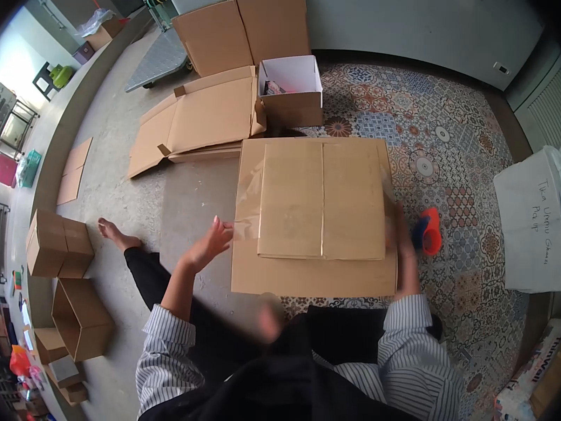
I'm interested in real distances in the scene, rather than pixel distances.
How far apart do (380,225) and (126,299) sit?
3.163ft

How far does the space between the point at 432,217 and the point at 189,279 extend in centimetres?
65.6

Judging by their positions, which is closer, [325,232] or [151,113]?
[325,232]

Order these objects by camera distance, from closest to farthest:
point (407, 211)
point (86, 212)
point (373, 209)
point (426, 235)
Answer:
point (373, 209) < point (426, 235) < point (407, 211) < point (86, 212)

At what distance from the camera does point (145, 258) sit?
631 millimetres

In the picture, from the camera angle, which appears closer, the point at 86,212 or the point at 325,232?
the point at 325,232

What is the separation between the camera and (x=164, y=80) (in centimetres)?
94.1

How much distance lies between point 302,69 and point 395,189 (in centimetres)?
50.5

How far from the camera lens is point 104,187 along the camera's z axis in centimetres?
86.0

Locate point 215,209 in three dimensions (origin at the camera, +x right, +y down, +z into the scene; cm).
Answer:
(-21.2, -0.5, 68.6)

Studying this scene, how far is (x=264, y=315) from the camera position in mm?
553

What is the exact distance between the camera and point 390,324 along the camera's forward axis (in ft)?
1.129

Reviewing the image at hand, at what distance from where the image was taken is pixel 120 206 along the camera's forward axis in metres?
0.794

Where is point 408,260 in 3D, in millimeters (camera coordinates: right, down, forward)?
(248, 94, 354)

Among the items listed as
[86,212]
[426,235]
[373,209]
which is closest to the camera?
[373,209]

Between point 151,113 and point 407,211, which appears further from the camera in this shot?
point 151,113

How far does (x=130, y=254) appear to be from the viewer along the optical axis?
63.3cm

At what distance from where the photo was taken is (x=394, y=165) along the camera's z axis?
64.3 cm

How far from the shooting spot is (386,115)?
693mm

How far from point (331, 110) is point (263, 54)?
341mm

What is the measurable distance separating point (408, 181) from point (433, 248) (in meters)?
0.237

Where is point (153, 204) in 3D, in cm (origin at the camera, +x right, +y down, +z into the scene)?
(-50.9, -3.0, 76.2)

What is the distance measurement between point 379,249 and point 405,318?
194mm
